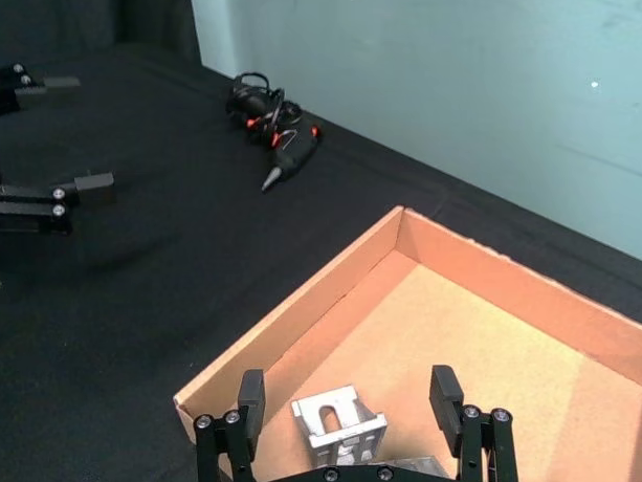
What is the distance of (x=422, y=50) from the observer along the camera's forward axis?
2.170 ft

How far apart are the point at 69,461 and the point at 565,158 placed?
0.66 meters

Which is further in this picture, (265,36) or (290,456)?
(265,36)

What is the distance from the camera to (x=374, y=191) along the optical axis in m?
0.39

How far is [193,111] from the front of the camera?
1.585 ft

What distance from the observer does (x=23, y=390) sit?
22.4 centimetres

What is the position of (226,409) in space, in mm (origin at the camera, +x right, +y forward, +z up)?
(-51, 221, -90)

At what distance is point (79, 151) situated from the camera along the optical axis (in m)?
0.40

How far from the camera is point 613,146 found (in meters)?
0.55

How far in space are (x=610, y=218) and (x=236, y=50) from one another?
83.3cm

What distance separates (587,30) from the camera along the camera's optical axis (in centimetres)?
50.8

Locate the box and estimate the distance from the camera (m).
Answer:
[527,289], 0.270 m

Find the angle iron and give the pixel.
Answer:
(337, 426)

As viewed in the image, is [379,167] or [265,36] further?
[265,36]

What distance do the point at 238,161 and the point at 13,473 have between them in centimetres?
29.3

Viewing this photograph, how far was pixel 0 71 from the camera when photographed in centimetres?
22.9

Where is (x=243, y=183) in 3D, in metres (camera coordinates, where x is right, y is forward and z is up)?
(-0.072, 0.382, 0.053)

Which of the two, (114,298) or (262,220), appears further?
(262,220)

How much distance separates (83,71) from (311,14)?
42.6 centimetres
